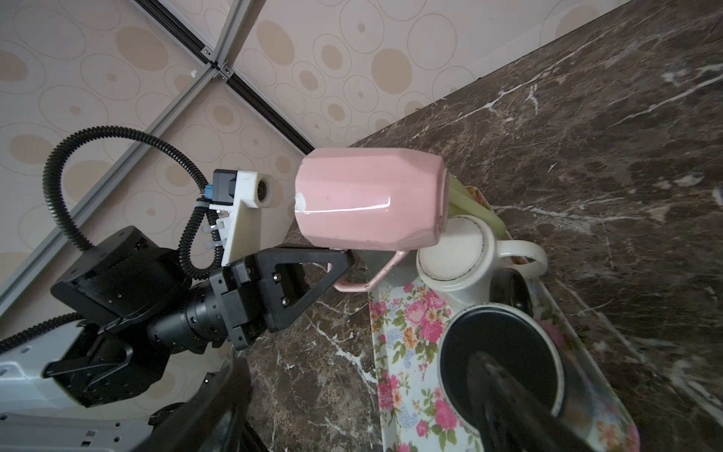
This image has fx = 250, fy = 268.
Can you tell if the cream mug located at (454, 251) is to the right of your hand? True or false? True
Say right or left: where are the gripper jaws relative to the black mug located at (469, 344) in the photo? Left
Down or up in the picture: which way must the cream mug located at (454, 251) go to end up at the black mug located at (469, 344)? Down
